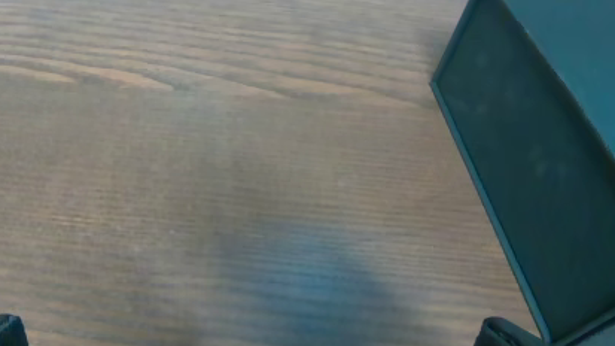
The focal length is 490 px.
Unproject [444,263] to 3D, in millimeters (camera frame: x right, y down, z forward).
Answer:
(68, 46, 255)

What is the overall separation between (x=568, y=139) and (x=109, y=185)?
21.8cm

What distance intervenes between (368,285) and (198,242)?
0.085 meters

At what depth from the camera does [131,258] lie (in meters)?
0.224

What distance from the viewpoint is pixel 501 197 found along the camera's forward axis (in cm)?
26.9

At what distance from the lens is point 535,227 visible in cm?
24.4

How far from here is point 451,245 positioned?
0.263 m

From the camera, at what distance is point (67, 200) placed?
236 mm

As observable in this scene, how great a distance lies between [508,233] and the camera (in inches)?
10.35

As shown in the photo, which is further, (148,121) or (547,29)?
(148,121)

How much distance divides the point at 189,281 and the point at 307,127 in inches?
4.81

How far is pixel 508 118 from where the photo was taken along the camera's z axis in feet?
0.855

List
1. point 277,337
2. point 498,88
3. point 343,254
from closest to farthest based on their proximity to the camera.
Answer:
1. point 277,337
2. point 343,254
3. point 498,88

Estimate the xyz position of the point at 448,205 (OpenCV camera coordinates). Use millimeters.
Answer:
(77, 18, 280)

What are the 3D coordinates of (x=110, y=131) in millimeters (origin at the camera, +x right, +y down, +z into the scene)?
(-115, -24, 269)

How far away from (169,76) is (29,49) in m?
0.097

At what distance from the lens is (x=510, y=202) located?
26.2 centimetres

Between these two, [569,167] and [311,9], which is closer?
[569,167]

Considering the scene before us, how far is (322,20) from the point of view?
1.223 ft

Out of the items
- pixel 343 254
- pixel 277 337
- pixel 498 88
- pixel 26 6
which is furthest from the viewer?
pixel 26 6

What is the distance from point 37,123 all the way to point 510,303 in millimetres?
270

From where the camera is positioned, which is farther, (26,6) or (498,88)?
(26,6)
